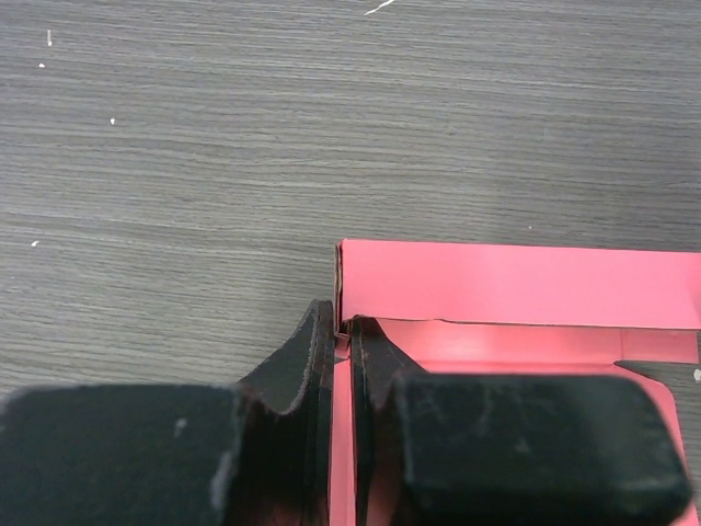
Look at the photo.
In terms of distance to the camera, between the surface at (370,310) and the surface at (676,217) the larger belongs to the surface at (676,217).
The range from the camera to the surface at (345,506) is 17 centimeters.
Measured in 3D, the distance from the surface at (624,50) to the surface at (381,67) is 13 centimeters.
